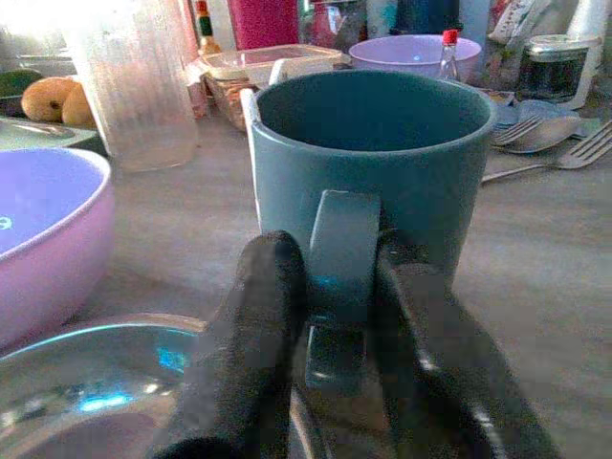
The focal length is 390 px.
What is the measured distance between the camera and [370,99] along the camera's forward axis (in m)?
0.168

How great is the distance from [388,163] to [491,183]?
0.214m

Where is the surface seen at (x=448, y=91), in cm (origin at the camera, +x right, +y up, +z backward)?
(5.5, 5.2, -14.9)

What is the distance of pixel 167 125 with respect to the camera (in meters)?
0.336

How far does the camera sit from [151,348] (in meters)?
0.149

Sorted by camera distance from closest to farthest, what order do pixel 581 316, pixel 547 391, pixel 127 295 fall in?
pixel 547 391 < pixel 581 316 < pixel 127 295

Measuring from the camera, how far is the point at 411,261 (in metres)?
0.078

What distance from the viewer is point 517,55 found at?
1.423 ft

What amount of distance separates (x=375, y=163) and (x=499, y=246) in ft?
0.498

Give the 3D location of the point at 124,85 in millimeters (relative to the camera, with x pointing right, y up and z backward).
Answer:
(-147, 113, -313)

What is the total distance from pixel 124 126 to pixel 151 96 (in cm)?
3.6

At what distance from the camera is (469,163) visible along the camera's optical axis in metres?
0.111

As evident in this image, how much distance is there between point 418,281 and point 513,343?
0.117 m

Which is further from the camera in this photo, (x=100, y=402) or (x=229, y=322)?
(x=100, y=402)

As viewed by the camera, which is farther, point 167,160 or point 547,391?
point 167,160

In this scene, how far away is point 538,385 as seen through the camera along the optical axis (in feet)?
0.464

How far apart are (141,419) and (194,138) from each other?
0.265 meters

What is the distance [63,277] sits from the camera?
148 millimetres

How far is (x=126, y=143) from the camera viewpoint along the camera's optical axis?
1.103 feet

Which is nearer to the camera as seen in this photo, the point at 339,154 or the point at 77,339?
the point at 339,154

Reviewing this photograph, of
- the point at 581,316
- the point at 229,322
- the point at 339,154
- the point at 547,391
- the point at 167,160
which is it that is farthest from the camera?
the point at 167,160

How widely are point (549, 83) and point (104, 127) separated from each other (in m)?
0.425

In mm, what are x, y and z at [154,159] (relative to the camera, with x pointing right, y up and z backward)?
(-136, 59, -348)
